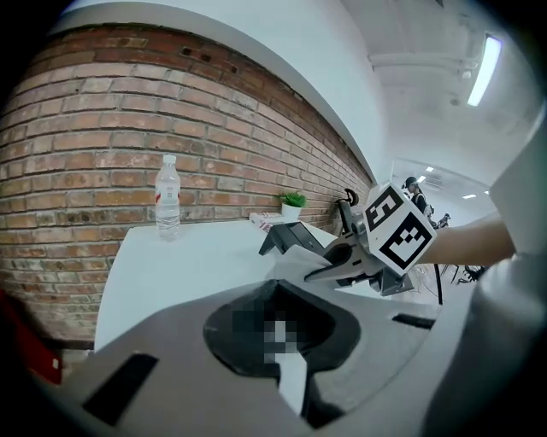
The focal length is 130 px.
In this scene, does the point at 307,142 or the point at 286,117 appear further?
the point at 307,142

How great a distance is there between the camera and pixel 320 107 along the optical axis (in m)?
0.58

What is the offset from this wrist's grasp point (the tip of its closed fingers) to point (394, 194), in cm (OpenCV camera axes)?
(13.2, -8.1, 0.9)

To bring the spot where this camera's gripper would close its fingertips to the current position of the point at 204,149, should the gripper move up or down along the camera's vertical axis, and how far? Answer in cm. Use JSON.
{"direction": "up", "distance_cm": 29.3}

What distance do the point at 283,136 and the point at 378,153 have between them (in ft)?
5.93

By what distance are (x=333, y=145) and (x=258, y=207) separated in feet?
2.69

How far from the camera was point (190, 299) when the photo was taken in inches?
6.75

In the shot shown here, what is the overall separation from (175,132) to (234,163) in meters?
0.24

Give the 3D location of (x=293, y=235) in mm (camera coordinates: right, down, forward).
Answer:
(46, 43, 314)

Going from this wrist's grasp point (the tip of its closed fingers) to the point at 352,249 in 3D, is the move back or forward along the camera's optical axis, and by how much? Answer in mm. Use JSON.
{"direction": "forward", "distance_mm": 66}

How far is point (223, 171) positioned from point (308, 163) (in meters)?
0.54

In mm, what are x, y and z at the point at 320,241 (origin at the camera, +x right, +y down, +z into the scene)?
(192, 103, 520)

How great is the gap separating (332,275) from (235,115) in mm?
585

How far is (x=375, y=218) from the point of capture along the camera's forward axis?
13.4cm

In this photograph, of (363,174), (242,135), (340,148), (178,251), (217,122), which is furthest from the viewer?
(363,174)

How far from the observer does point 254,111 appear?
1.473 feet

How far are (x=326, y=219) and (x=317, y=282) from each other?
1148 millimetres

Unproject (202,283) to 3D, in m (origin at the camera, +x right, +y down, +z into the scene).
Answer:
(-0.137, 0.126, 0.212)

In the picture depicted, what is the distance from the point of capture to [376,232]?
0.397ft

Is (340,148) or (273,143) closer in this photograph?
(273,143)

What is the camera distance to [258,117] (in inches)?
18.52

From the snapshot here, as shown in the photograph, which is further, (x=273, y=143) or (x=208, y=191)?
(x=273, y=143)

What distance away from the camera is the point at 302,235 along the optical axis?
1.088 ft

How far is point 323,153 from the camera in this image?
2.809ft

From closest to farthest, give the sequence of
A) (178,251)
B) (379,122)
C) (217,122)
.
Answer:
(178,251), (217,122), (379,122)

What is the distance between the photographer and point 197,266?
0.821ft

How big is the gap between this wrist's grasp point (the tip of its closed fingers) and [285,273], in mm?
117
